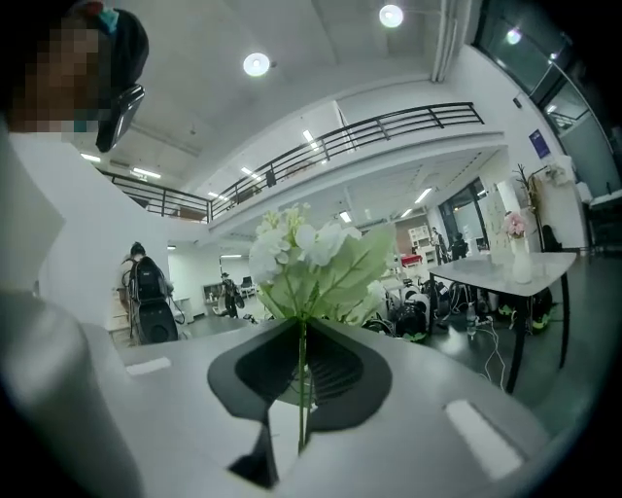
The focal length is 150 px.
(1) Roughly how far is the spot at x=235, y=197 from the spot at x=314, y=122 in the actual scene?
Solution: About 11.8 ft apart.
(2) Roughly how far is the spot at x=318, y=139 from the spot at x=311, y=130 in the actual scene?
Solution: About 7.9 ft apart.
(3) Roughly how far is the spot at x=366, y=124 from the spot at x=226, y=328 in the actual scene?
Solution: About 17.7 ft apart.
(4) how far behind the spot at x=422, y=168, depth-wise, is the spot at x=235, y=197?
Solution: I'd say 4.6 ft.
(5) Distance of the spot at x=314, y=122 from the lens?
Solution: That's 13.3 ft.
(6) What's the camera's distance to the spot at x=226, y=328?
Solution: 9.1 ft, roughly.
(7) From this vantage point, how far off is the spot at x=311, y=130?
Solution: Maybe 14.4 ft.
(8) Compute the depth of the spot at x=318, y=139 in camera coordinates.
Solution: Approximately 9.1 ft.
